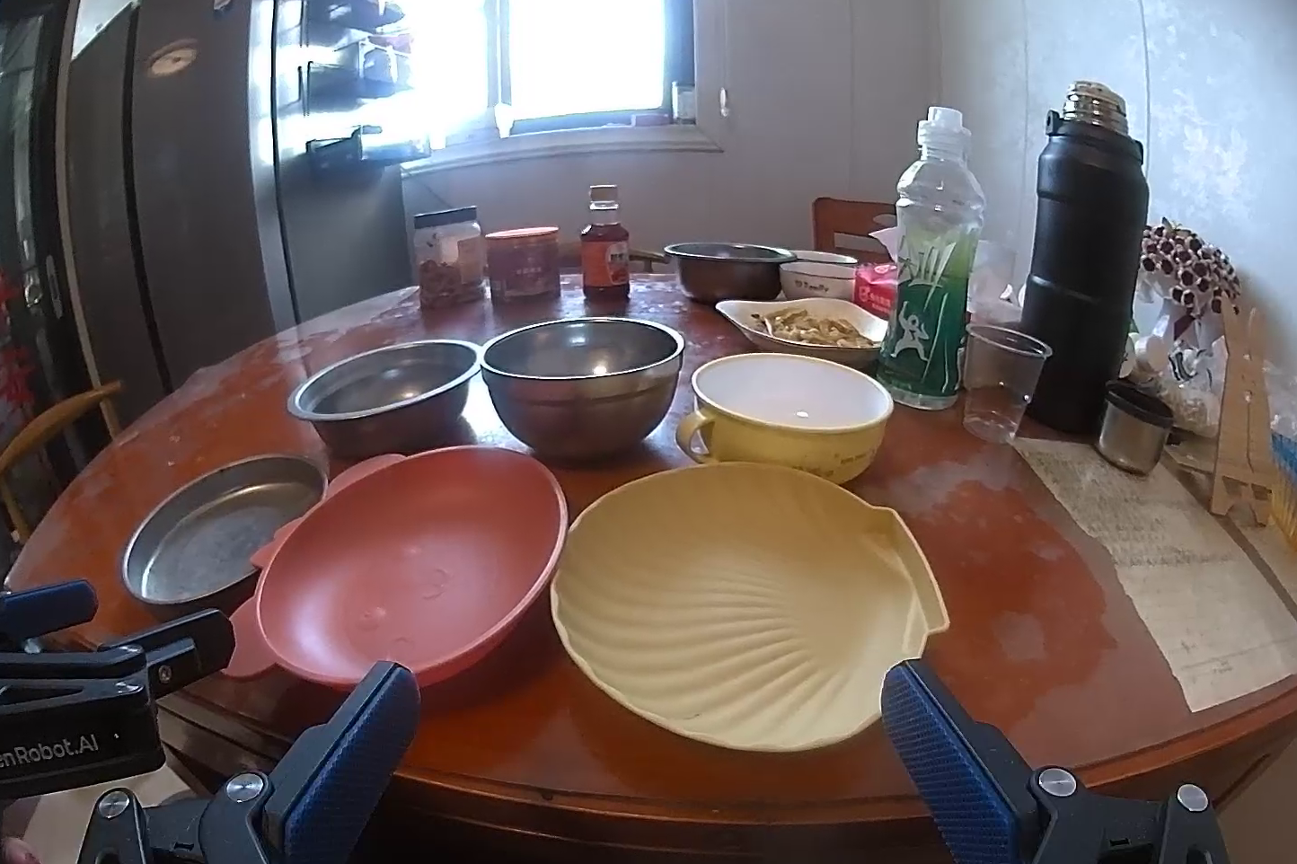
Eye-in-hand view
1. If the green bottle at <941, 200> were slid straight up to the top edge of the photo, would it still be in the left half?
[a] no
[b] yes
[a]
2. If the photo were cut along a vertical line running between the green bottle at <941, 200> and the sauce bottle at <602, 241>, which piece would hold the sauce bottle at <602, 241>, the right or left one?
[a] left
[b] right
[a]
